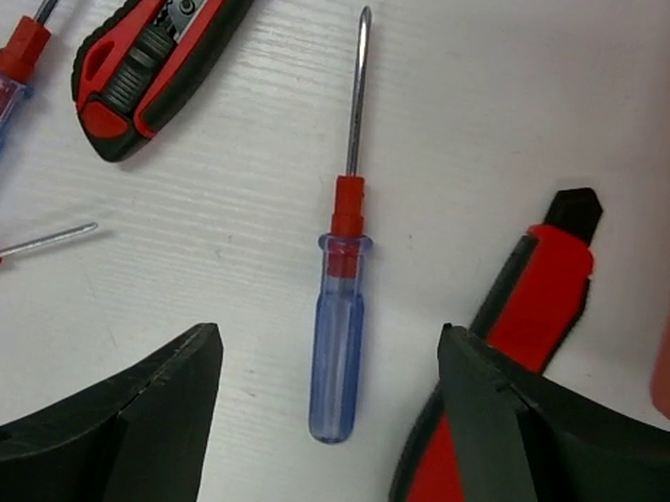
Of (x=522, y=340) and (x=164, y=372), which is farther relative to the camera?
(x=522, y=340)

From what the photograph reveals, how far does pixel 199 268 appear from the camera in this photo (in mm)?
221

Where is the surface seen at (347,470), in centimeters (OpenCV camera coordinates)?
(0.5, 9.1, 22.8)

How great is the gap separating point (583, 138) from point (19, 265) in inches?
8.98

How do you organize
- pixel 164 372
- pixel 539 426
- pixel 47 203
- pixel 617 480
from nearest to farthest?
1. pixel 617 480
2. pixel 539 426
3. pixel 164 372
4. pixel 47 203

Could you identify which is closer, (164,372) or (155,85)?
(164,372)

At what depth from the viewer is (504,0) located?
206 millimetres

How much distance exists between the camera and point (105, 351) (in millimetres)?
226

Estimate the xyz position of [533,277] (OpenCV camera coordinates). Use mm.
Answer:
(72, 10, 202)

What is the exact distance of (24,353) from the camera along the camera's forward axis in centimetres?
22.7

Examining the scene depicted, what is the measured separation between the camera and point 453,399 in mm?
130

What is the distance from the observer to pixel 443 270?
0.716ft

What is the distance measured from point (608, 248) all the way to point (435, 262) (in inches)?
2.64

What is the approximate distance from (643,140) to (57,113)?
0.226 meters

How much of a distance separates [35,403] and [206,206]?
0.367 ft

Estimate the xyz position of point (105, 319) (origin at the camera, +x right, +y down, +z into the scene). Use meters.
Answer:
(-0.094, 0.028, 0.224)

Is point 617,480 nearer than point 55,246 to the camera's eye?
Yes

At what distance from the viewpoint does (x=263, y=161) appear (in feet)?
0.707

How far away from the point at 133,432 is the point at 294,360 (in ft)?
0.458

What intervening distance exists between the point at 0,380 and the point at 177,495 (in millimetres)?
163

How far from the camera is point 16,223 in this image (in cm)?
22.1

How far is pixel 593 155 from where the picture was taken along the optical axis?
0.212m

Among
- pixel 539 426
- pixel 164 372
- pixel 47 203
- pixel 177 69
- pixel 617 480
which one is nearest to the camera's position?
pixel 617 480
